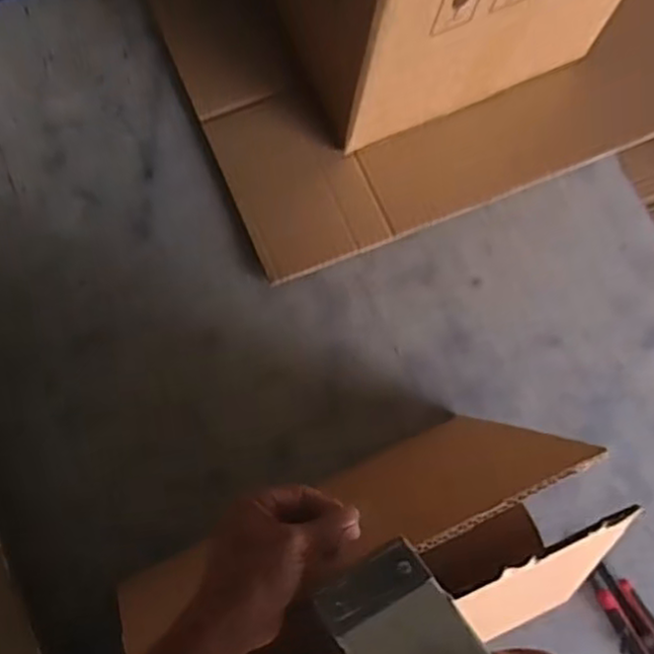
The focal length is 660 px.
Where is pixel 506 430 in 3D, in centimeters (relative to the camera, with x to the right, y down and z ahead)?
(13.6, 9.2, 57.9)

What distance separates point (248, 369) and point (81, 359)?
6.59 inches

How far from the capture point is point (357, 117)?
68.7 centimetres

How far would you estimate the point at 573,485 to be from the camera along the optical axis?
2.191 feet

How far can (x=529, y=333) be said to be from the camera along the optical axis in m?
0.709

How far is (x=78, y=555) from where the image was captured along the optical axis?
56.6 cm

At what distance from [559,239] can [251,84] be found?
342 millimetres

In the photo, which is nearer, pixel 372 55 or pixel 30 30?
pixel 372 55

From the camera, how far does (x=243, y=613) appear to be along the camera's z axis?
360mm

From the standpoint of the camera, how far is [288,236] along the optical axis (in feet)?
2.304

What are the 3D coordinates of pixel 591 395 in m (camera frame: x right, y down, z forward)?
(0.236, 0.077, 0.697)

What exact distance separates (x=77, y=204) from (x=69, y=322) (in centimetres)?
12.3

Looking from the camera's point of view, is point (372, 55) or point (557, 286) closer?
point (372, 55)

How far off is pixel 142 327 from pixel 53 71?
298 millimetres

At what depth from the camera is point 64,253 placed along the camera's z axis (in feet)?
2.182

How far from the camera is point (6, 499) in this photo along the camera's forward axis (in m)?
0.532

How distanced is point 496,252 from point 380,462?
257mm

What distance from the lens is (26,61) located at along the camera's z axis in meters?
0.722

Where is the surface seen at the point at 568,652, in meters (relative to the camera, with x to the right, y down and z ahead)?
(0.214, 0.304, 0.623)

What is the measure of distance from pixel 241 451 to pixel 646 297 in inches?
16.35
